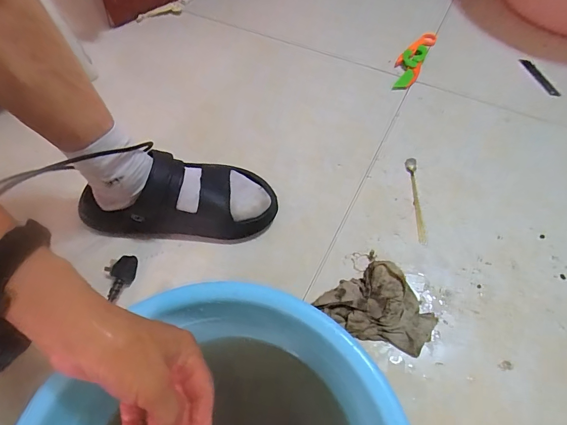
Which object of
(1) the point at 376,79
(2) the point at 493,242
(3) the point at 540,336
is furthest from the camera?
(1) the point at 376,79

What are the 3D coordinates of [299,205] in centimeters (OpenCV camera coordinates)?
(2.4, -1.1, 56.8)

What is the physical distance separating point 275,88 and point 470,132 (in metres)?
0.356

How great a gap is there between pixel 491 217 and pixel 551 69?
14.28 inches

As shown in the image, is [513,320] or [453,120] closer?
[513,320]

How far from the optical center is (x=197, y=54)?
757mm

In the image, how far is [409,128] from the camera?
2.102 ft

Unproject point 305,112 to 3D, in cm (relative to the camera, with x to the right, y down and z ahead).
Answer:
(3.9, -18.0, 65.9)

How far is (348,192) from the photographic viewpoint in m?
0.579

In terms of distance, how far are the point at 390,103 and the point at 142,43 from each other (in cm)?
53.5

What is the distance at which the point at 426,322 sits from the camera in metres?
0.469

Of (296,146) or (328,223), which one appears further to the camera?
(296,146)

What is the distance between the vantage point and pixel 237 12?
83.8 cm

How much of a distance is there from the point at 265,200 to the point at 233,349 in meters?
0.212

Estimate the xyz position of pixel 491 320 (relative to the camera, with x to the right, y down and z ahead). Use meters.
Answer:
(0.267, 0.139, 0.470)

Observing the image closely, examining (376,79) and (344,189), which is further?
(376,79)

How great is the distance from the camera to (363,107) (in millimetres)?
660

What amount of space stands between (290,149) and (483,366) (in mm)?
422

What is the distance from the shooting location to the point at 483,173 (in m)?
0.577

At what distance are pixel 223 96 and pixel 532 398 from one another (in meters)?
0.651

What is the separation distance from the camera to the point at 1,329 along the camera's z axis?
273 mm

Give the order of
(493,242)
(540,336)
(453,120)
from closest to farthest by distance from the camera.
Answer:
(540,336), (493,242), (453,120)

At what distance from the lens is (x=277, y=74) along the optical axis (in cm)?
71.9
